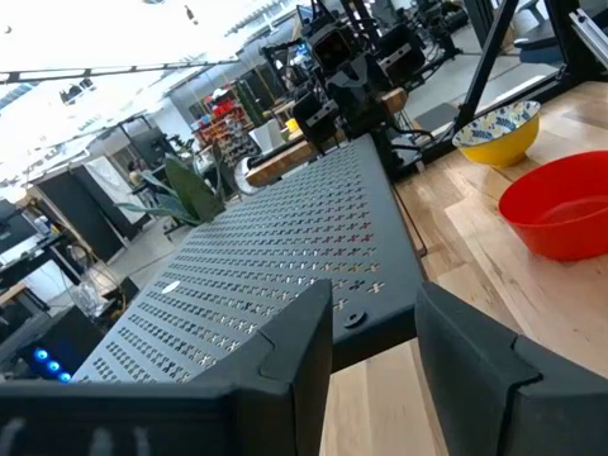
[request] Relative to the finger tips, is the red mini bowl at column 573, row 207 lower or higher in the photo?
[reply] higher
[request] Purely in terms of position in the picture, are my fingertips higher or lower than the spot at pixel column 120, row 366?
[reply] higher
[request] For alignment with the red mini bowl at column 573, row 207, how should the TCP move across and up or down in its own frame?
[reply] 223 mm right, then 63 mm down
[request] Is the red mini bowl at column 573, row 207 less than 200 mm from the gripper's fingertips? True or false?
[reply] false
